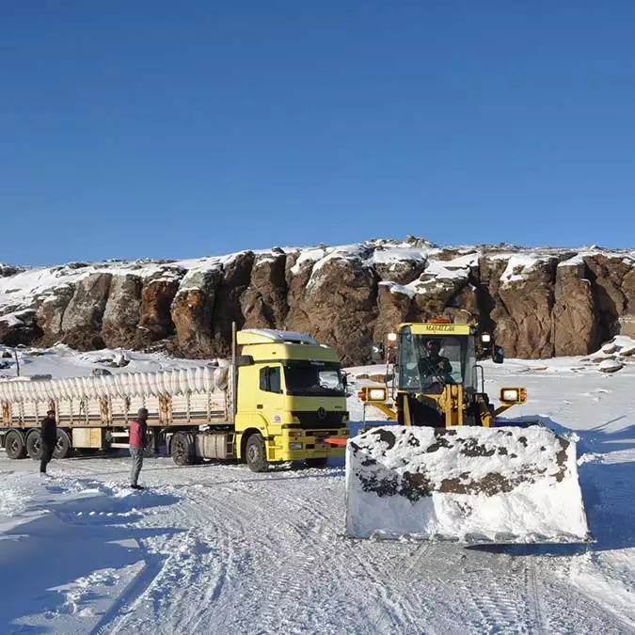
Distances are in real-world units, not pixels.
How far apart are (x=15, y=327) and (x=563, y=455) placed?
58513 mm

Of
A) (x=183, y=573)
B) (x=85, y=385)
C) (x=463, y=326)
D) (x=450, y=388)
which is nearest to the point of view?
(x=183, y=573)

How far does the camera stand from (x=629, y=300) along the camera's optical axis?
165ft

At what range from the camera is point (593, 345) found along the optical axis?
4959 centimetres

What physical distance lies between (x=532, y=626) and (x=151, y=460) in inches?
674

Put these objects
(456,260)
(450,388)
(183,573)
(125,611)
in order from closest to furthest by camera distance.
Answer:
(125,611), (183,573), (450,388), (456,260)

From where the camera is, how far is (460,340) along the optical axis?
14.1m

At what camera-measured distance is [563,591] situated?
6.71 meters

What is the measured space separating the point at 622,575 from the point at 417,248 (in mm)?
52715

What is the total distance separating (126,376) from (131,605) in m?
16.8

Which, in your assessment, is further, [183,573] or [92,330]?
[92,330]

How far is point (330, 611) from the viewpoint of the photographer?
611 centimetres

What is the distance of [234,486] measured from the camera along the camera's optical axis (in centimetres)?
1470

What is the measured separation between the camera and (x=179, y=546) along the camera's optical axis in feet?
29.0

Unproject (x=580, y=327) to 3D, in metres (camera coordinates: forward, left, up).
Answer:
(49.50, -18.33, -0.72)

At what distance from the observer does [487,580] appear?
7.14 m

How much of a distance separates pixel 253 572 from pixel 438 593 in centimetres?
204

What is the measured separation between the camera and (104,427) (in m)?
22.9

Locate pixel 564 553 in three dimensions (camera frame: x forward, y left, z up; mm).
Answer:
(8172, -2843, -2713)

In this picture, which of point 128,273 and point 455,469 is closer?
point 455,469

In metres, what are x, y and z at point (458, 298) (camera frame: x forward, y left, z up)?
(51.53, -10.22, 1.36)

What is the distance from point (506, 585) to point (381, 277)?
47.7 meters

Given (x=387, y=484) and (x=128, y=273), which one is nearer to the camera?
(x=387, y=484)
